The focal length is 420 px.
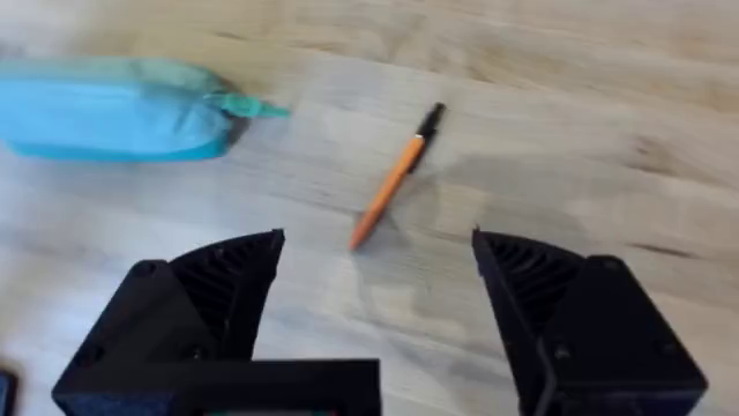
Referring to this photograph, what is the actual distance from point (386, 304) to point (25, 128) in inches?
13.21

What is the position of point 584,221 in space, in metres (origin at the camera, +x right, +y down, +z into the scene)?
(0.171, 0.016, 0.344)

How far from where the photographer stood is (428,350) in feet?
1.209

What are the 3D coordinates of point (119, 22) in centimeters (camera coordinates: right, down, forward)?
(-24.0, -16.9, 39.7)

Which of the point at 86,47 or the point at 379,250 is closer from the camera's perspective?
the point at 379,250

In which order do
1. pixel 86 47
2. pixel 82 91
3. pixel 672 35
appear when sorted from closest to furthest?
pixel 82 91, pixel 672 35, pixel 86 47

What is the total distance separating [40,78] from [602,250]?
0.448m

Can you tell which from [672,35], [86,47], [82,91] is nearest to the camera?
[82,91]

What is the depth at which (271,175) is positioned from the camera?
1.256ft

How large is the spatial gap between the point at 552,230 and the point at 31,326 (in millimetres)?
513

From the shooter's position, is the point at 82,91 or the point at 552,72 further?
the point at 552,72

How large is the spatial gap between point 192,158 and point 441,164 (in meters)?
0.220

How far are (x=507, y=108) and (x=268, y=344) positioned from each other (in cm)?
29.9

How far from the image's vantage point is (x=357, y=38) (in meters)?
0.366

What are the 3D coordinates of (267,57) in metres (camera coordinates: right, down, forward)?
(-0.096, -0.130, 0.378)

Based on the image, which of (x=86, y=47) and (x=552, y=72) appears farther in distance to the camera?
(x=86, y=47)

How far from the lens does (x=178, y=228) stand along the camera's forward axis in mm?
399

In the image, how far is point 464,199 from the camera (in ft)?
1.175

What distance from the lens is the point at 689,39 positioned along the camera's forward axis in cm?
32.9

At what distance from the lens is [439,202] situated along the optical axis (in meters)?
0.362

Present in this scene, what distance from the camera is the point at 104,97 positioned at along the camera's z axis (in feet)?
1.005

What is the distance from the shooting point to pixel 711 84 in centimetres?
32.8

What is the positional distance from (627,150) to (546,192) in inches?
2.75
